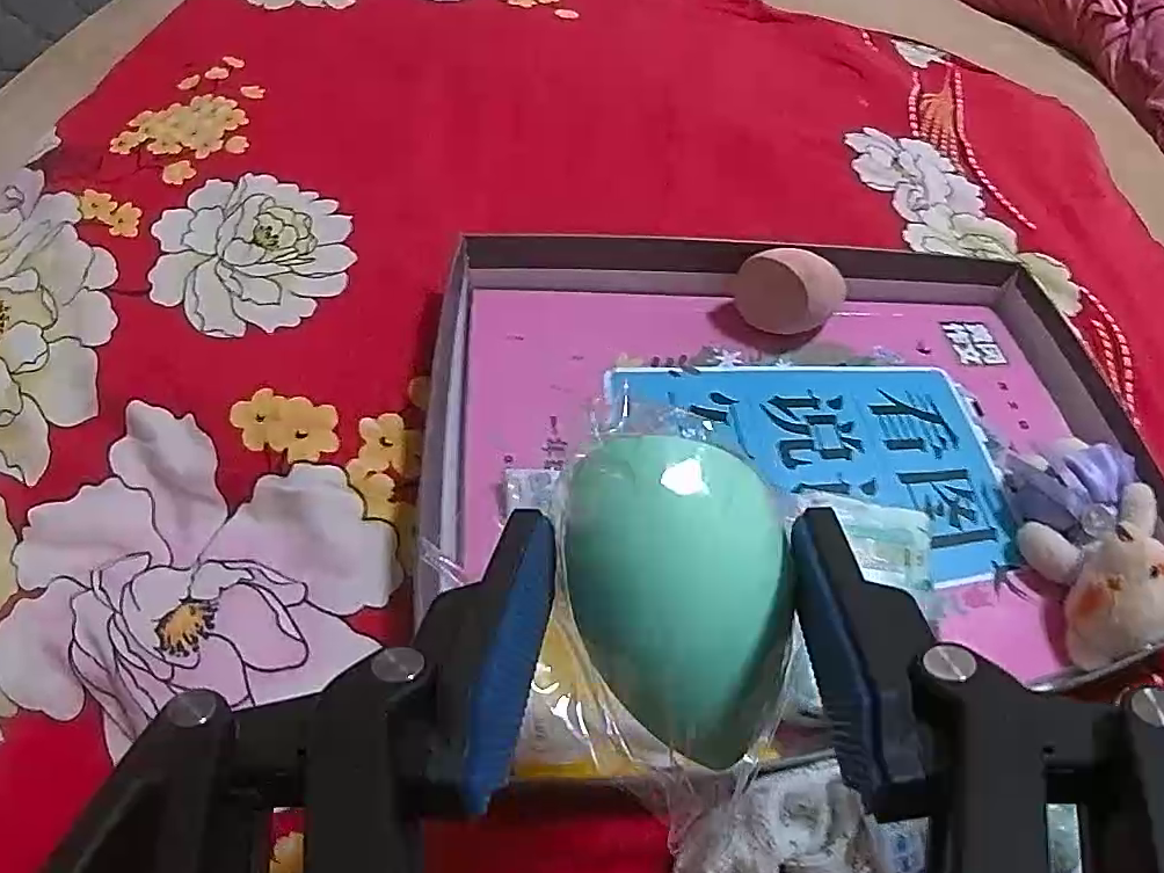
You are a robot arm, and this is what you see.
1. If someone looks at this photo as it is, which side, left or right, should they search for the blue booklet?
right
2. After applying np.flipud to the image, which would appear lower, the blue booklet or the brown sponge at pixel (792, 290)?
the brown sponge
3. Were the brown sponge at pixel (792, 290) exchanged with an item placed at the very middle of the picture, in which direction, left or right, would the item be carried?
right
